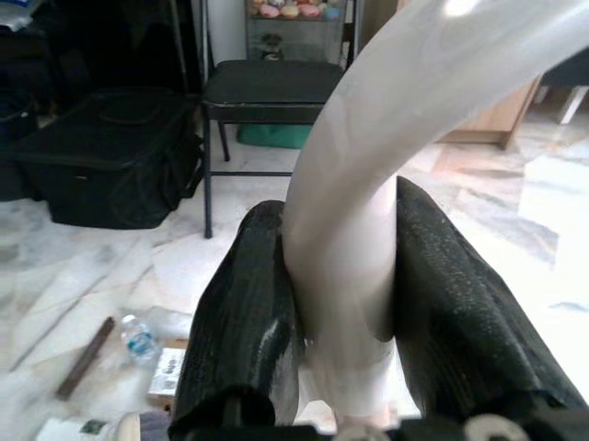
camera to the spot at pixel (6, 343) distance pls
80.7 centimetres.

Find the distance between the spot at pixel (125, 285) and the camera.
92.1 centimetres.

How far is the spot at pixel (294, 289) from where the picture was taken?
6.9 centimetres.

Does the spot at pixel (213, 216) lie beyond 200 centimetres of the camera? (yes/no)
No.

